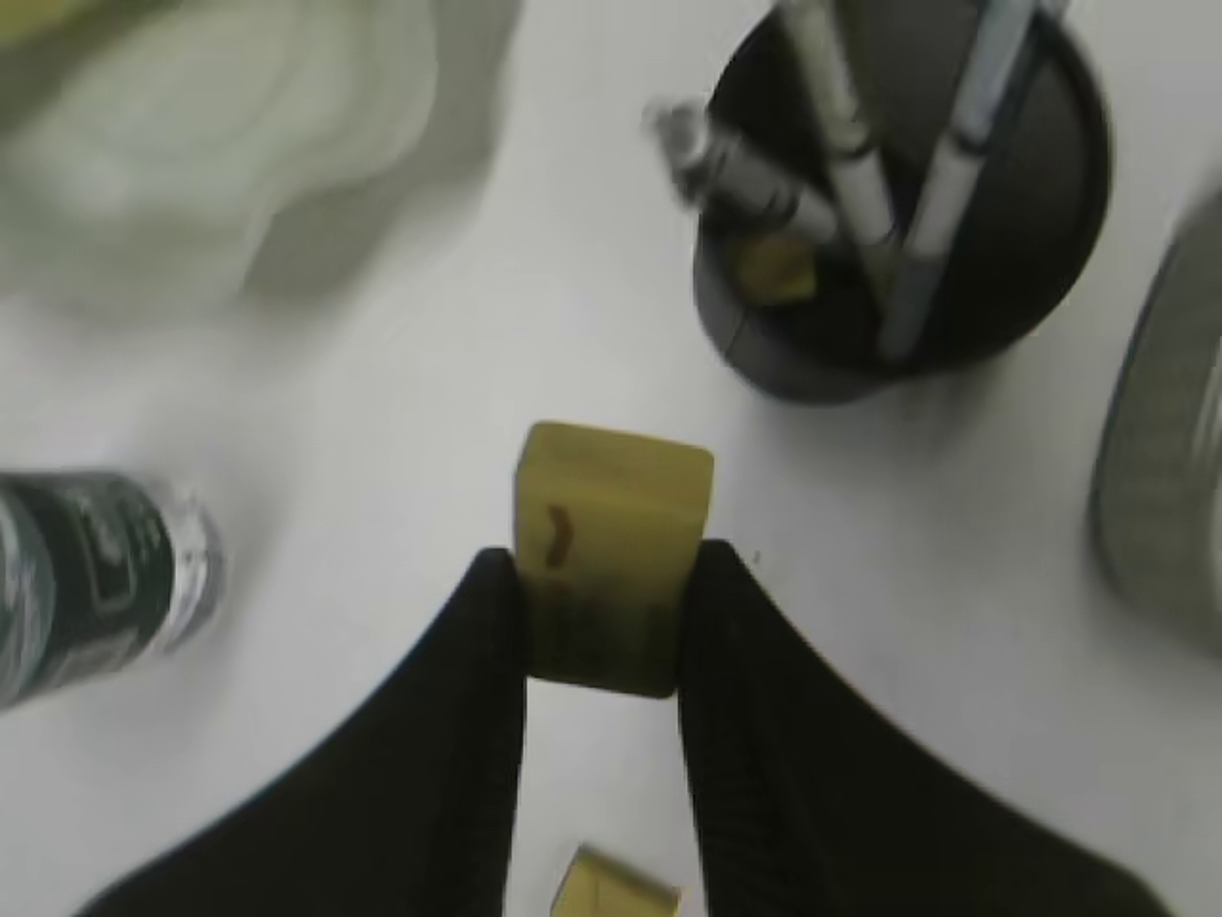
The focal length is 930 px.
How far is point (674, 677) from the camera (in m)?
0.115
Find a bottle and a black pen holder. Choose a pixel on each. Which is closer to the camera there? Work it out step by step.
Bottle: at (111, 562), depth ≈ 24.3 cm
Black pen holder: at (1033, 224), depth ≈ 19.8 cm
Compare the depths: 19.8 < 24.3
Closer: black pen holder
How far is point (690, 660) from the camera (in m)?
0.107
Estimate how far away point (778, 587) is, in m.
0.281
